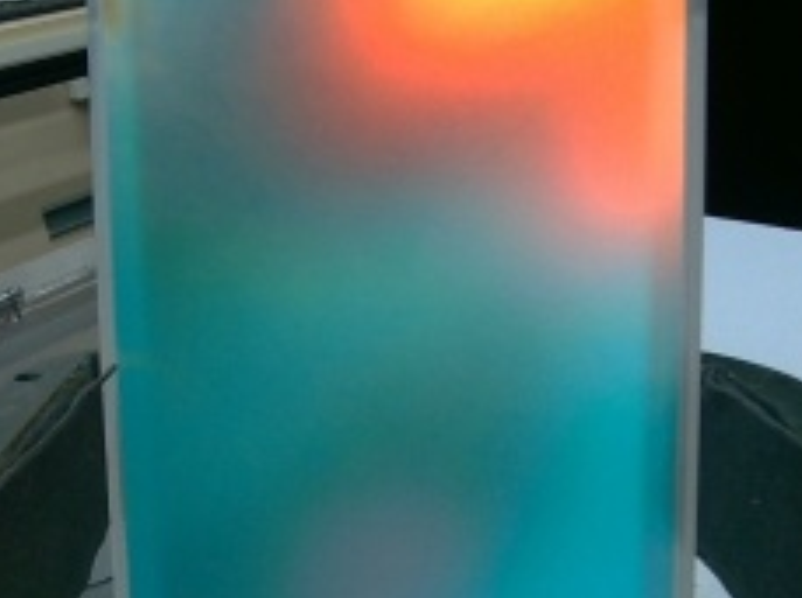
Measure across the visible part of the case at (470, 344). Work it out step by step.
True size ≈ 6.6 cm
Edge pixels: (113, 344), (698, 344)
Size in the image = 698 - 113 = 585 px
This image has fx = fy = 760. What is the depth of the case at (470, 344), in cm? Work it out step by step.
Distance = focal length * true size / size in the image = 760 * 6.6 / 585 = 8.6 cm
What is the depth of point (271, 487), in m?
0.089
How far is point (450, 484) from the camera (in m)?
0.086
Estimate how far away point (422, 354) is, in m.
0.086
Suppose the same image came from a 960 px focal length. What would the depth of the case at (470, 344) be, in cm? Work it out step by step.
Distance = focal length * true size / size in the image = 960 * 6.6 / 585 = 10.8 cm
